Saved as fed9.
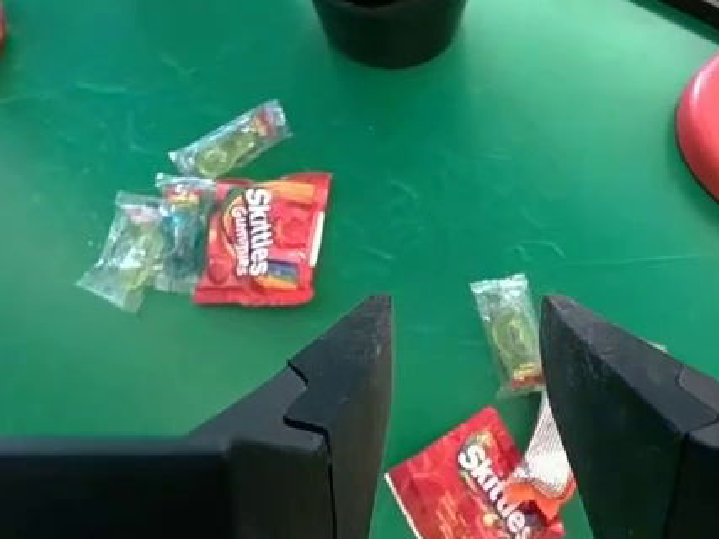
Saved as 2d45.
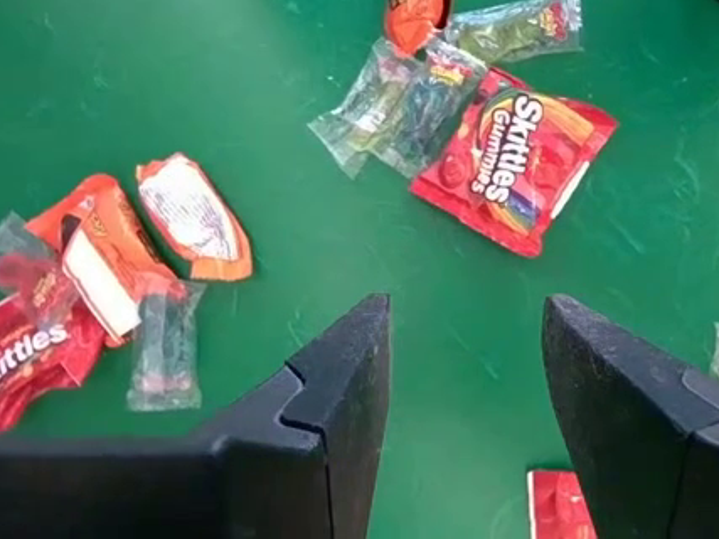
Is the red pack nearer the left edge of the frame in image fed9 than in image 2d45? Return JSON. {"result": "yes"}
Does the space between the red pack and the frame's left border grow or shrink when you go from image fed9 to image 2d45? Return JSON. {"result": "grow"}
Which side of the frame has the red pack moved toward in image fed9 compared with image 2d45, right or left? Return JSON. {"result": "left"}
